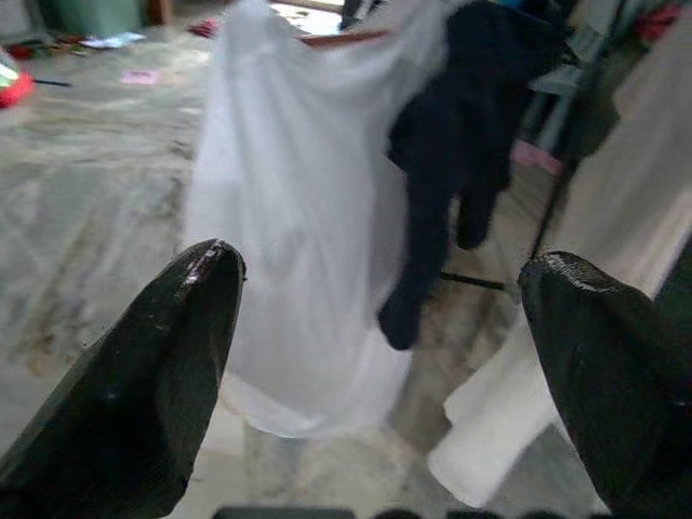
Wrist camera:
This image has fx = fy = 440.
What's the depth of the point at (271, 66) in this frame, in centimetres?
The point at (271, 66) sits about 34.5 centimetres away.
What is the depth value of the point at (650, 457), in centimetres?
6.3 centimetres from the camera.
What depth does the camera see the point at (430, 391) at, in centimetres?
I'd estimate 95.5 centimetres.
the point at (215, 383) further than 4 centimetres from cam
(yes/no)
Yes
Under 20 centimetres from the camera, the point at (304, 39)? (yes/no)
No
